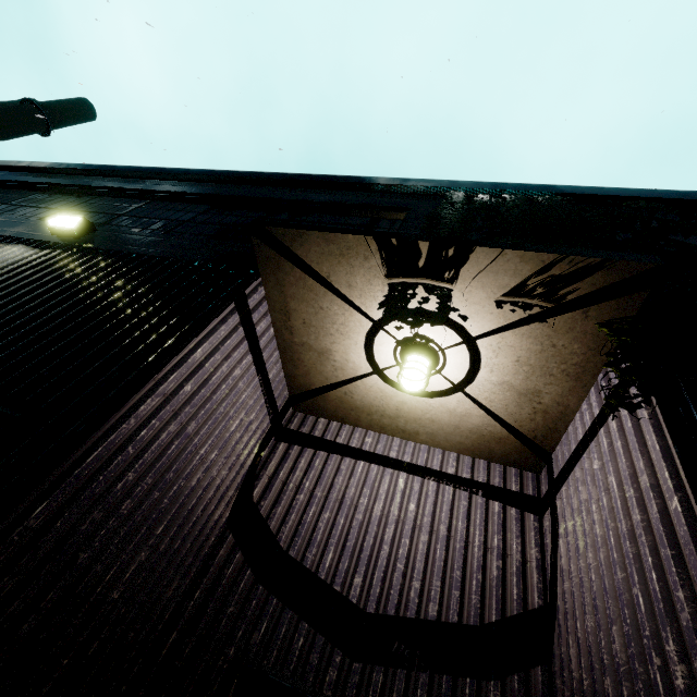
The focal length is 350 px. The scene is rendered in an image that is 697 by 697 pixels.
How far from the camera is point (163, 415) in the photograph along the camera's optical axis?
98.0 inches

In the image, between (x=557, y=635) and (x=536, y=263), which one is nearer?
(x=536, y=263)

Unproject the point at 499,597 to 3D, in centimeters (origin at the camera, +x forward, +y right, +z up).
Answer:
(298, 129, -213)

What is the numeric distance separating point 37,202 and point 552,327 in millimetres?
8097

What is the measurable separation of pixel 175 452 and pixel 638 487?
10.0 feet

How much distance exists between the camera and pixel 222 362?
302 centimetres

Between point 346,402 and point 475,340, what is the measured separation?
5.71 feet

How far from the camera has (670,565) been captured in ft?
5.36

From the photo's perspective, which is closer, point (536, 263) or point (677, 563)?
point (677, 563)

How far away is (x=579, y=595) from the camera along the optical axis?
95.5 inches

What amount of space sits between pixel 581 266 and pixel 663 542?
1.63 metres

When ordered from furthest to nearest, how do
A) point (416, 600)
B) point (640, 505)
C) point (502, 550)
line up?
point (502, 550) > point (416, 600) > point (640, 505)

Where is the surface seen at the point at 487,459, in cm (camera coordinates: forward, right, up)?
(392, 156, -124)

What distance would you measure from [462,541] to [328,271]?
2825 mm

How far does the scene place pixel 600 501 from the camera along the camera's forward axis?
239 cm

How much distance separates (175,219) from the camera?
16.6 feet

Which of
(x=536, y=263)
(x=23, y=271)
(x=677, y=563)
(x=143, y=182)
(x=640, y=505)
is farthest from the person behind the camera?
(x=143, y=182)

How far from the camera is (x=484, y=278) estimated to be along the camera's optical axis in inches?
103

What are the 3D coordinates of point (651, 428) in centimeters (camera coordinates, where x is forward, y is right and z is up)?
(198, 172, -45)

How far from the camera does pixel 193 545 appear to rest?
310 centimetres

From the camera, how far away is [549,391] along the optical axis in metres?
3.06

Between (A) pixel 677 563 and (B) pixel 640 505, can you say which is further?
(B) pixel 640 505

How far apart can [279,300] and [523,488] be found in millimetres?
3211
